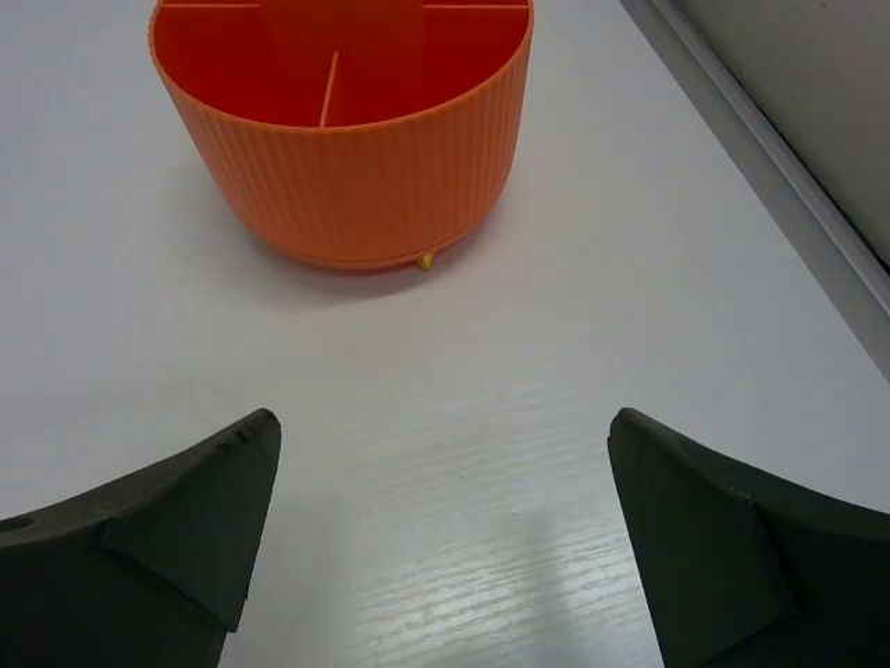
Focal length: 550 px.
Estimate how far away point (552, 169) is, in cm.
30.5
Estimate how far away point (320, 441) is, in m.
0.22
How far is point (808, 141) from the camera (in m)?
0.37
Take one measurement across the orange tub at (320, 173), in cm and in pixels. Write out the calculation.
Actual size ≈ 12.9 cm
Edge pixels: (191, 134), (516, 134)
Apparent size = 516 - 191 = 325 px
